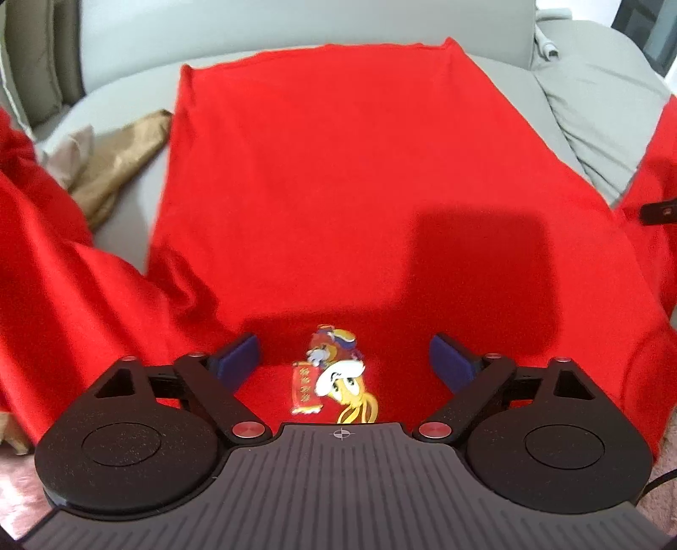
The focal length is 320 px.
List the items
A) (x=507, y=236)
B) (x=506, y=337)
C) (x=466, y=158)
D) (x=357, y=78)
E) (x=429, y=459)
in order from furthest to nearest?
(x=357, y=78), (x=466, y=158), (x=507, y=236), (x=506, y=337), (x=429, y=459)

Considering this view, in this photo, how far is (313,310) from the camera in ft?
0.517

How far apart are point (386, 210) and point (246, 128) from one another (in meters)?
0.155

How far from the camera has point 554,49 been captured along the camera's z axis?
33.1 centimetres

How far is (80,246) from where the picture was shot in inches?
5.41

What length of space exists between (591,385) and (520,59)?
0.548m

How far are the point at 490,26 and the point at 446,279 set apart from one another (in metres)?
0.470

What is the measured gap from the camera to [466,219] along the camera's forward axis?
0.202 m

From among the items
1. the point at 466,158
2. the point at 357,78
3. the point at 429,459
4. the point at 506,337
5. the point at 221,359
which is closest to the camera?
the point at 429,459

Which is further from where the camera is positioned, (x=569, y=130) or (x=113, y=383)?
(x=569, y=130)

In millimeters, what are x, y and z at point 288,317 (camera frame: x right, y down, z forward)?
(-28, 24, 155)

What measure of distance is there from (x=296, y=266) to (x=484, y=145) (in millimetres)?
201

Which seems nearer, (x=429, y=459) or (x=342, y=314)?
(x=429, y=459)

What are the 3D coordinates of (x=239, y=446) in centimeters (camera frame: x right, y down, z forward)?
(-2.2, 3.7, 5.6)

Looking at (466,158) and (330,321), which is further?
(466,158)

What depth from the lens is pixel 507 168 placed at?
236 mm

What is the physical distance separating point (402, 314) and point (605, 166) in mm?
337

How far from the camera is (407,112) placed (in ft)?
0.882

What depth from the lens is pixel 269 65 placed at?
32.2 cm

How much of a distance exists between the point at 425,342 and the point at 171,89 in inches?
16.48

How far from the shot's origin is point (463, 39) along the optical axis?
0.377 meters

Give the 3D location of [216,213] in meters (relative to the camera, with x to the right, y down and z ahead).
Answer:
(-0.087, -0.038, 0.201)

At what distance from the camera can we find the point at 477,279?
174 millimetres
